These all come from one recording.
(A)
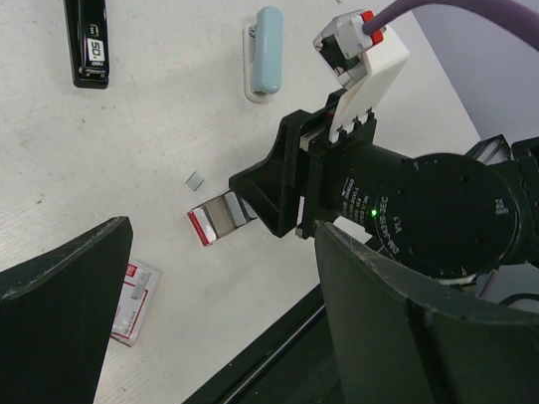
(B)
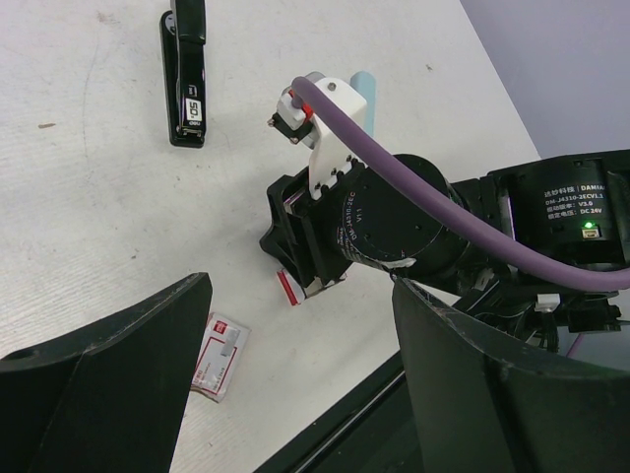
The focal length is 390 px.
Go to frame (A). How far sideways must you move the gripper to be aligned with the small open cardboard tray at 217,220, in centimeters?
1.5cm to the left.
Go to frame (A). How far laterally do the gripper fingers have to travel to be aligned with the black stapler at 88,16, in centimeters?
12.9cm to the left.
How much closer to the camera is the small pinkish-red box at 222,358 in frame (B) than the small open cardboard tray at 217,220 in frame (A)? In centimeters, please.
6.8cm.
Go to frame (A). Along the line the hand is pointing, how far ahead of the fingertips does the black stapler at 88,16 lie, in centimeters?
25.1cm.
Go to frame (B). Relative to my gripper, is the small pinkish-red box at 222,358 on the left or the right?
Left.
